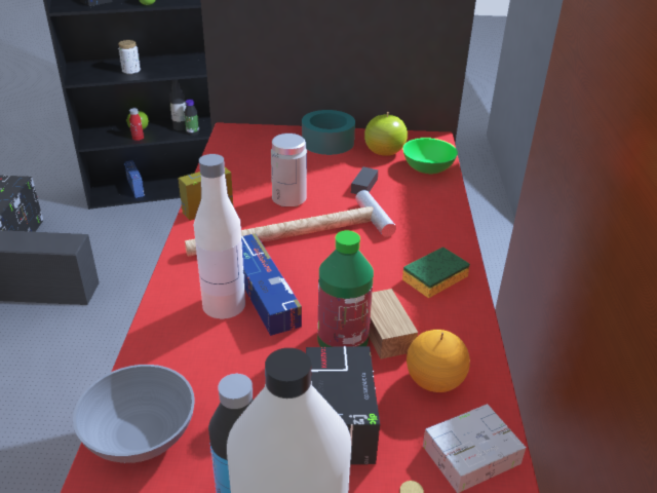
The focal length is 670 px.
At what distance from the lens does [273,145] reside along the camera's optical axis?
1109 millimetres

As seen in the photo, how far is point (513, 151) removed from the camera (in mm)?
2853

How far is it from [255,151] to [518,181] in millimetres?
1691

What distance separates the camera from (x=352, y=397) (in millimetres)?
727

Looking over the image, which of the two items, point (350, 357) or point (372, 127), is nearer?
point (350, 357)

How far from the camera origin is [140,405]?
790 millimetres

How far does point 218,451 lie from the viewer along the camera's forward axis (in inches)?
24.18

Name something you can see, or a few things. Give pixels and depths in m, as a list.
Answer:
- hammer (321,223): 1.092 m
- bottle (219,243): 0.855 m
- box (268,289): 0.923 m
- bowl (429,154): 1.318 m

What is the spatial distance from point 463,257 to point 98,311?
1568 mm

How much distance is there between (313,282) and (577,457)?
20.85 inches

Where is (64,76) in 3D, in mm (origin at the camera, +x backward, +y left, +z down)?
(-2500, 986, -634)

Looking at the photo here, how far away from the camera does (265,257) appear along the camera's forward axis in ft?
3.224

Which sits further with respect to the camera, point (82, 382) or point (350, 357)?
point (82, 382)

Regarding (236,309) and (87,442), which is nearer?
(87,442)

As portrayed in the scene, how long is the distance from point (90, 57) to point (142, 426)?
2.225 m

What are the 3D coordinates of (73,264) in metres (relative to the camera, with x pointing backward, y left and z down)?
(-2.180, 0.830, 0.058)

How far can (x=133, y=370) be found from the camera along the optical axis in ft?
2.587

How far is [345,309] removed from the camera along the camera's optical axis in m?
0.826
